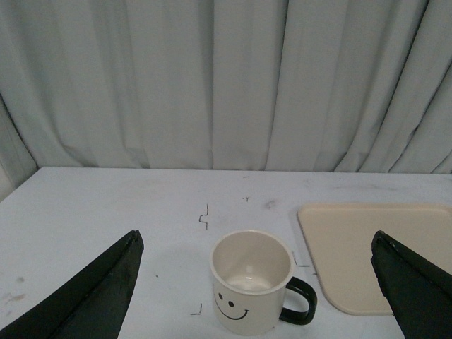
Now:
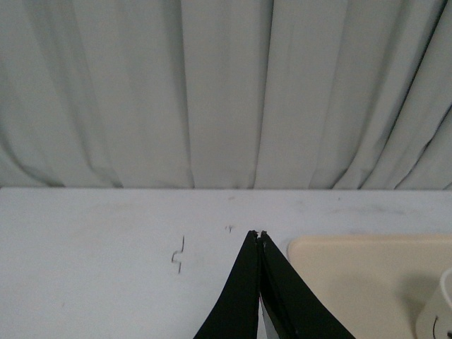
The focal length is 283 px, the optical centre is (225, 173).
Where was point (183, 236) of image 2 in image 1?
[207, 204]
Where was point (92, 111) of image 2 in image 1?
[132, 96]
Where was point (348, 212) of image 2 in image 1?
[348, 189]
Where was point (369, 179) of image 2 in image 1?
[365, 162]
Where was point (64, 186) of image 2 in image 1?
[98, 166]
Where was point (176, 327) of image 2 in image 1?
[208, 266]
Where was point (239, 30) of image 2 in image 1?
[259, 29]
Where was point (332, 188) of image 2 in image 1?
[333, 170]
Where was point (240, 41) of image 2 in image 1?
[260, 39]
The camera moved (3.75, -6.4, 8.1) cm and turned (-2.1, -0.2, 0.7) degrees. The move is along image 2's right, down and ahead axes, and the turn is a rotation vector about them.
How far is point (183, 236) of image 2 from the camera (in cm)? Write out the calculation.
Same point in image 1: (207, 204)
Lens distortion: small
With the camera's turn undone = (207, 204) rotated by (2.1, 0.2, -0.7) degrees = (208, 194)
Disparity in y = 194 - 236 = -42 px
Pixels from centre = 194 - 173 = 21 px
Depth = (focal length * move down - pixels from centre * move ahead) / disparity = (283 * (-6.4) - 21 * 8.1) / (-42) = (-1811.2 - 170.1) / (-42) = -1981.3 / (-42) = 47.2 cm
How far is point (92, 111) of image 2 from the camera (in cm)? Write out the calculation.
Same point in image 1: (132, 96)
Lens distortion: small
With the camera's turn undone = (132, 96) rotated by (2.1, 0.2, -0.7) degrees = (131, 86)
Disparity in x = 131 - 92 = 39 px
Pixels from centre = 131 - 225 = -94 px
Depth = (focal length * move right - pixels from centre * move ahead) / disparity = (283 * 3.75 - (-94) * 8.1) / 39 = (1061.25 - (-761.4)) / 39 = 1822.65 / 39 = 46.7 cm
